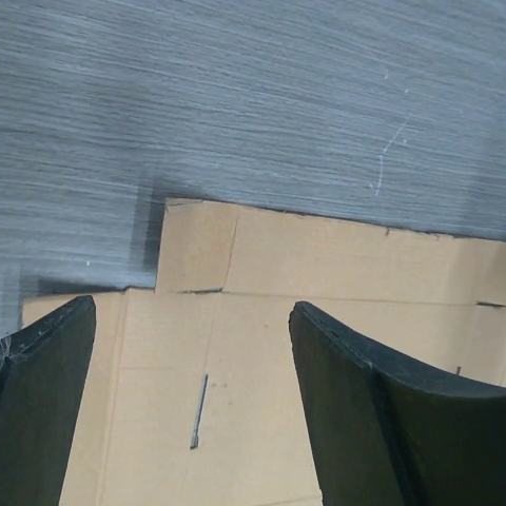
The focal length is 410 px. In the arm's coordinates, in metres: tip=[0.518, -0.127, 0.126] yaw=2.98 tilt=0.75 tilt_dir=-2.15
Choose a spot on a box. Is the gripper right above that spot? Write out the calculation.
Box: at (190, 421)
Spot straight below the gripper: (126, 246)
Offset right in the picture: about 0.042 m
Offset up in the picture: about -0.129 m
Picture right, in the arm's axes = (cos(yaw), sin(yaw)) = (cos(2.98), sin(2.98)) = (-0.987, 0.161)
Picture up, in the arm's axes = (-sin(yaw), cos(yaw)) = (-0.161, -0.987)
Move = offset right * picture right + offset up * picture up = 0.042 * (-0.987, 0.161) + (-0.129) * (-0.161, -0.987) = (-0.021, 0.134) m
Goal = tip + move = (0.518, -0.127) + (-0.021, 0.134) = (0.497, 0.007) m
Distance to move = sqrt((-0.021)^2 + 0.134^2) = 0.136 m
Lined up (within 0.02 m)? 0.136 >= 0.02, so no
